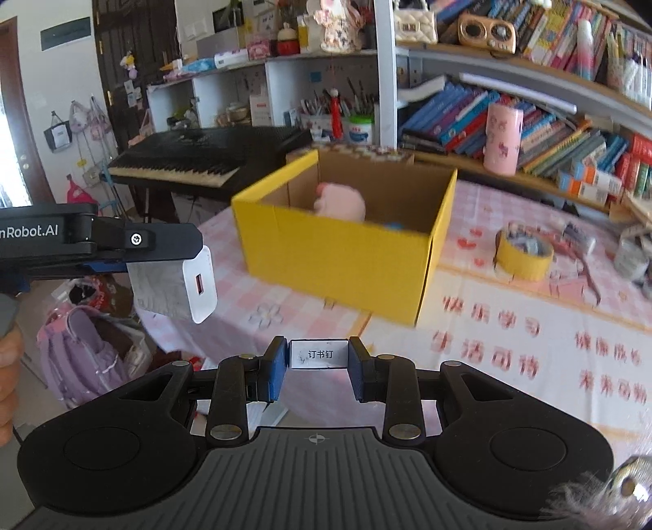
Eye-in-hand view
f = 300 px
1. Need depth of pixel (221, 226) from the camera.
The depth is 53.8 cm.
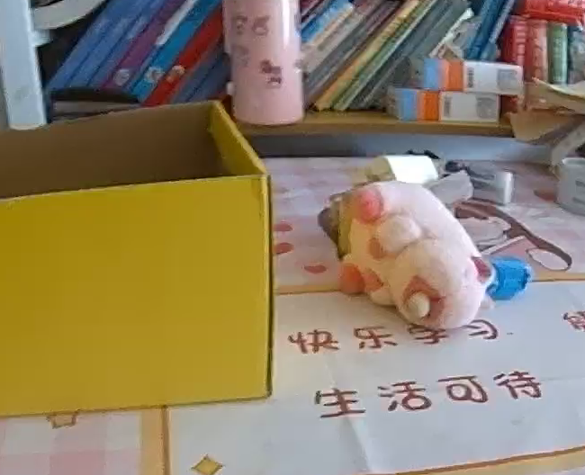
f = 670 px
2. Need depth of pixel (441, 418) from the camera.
The depth is 32.8 cm.
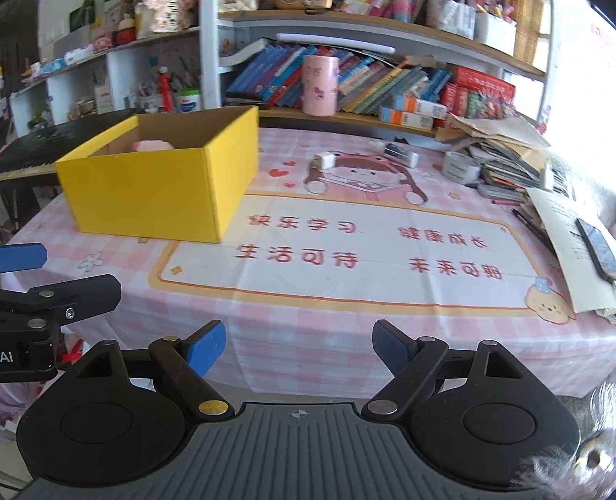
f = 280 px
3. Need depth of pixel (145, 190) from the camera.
The depth is 28.2 cm.
